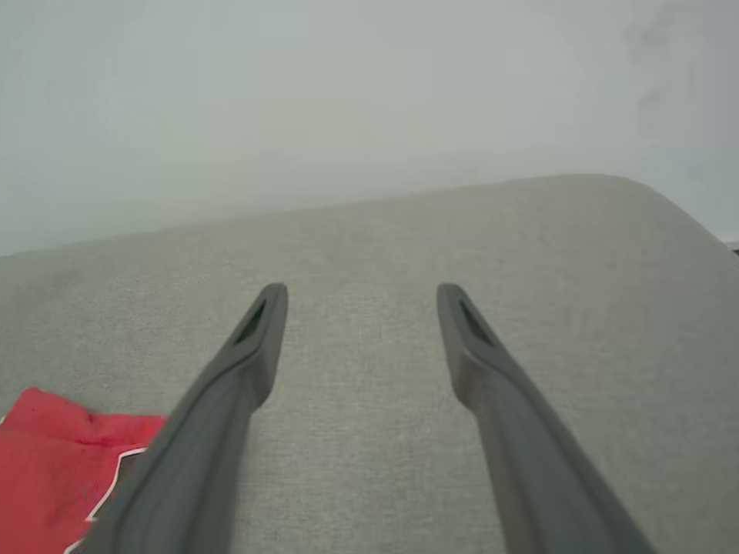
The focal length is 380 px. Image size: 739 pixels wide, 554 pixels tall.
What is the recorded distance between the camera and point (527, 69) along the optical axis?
53.6 cm

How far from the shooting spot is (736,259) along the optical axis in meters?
0.329

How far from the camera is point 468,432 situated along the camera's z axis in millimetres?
235

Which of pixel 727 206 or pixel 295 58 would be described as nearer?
pixel 295 58

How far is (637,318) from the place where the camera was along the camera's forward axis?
285mm

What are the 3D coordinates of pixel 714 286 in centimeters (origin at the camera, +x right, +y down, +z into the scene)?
(27.7, 0.8, 30.3)

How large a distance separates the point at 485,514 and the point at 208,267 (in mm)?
339

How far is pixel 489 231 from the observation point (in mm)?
383

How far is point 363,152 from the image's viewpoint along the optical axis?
1.995 feet

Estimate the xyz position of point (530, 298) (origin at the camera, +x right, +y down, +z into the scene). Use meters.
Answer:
(0.129, 0.018, 0.309)

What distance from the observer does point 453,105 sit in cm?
56.4

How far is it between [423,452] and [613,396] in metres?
0.127

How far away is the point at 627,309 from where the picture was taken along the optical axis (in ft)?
0.959

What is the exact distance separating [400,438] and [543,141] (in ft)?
1.787

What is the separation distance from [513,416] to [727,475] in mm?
228

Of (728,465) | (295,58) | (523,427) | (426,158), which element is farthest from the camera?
(426,158)

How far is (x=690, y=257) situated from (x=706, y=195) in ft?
1.537

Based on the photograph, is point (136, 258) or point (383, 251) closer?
point (383, 251)

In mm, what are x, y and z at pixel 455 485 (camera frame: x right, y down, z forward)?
(49, 119, 215)

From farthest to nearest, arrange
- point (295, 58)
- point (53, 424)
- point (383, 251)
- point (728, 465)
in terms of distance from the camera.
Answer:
point (295, 58) → point (383, 251) → point (53, 424) → point (728, 465)

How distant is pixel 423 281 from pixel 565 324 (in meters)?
0.115

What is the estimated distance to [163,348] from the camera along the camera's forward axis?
0.314 meters

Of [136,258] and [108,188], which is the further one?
[108,188]
